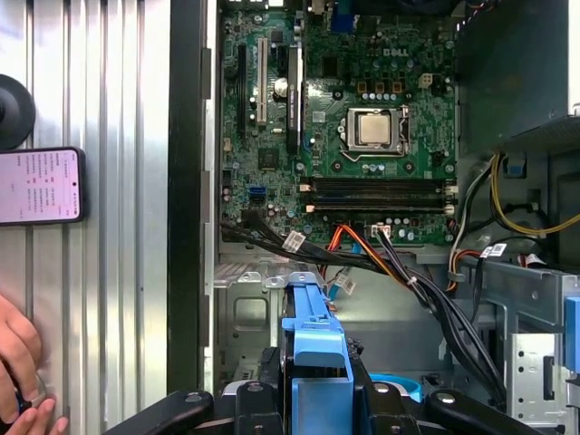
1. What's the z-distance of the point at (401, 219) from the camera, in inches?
14.6
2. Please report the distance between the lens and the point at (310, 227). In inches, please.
14.4
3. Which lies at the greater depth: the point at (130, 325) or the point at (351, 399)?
point at (130, 325)
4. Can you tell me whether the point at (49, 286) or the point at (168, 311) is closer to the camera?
point at (168, 311)
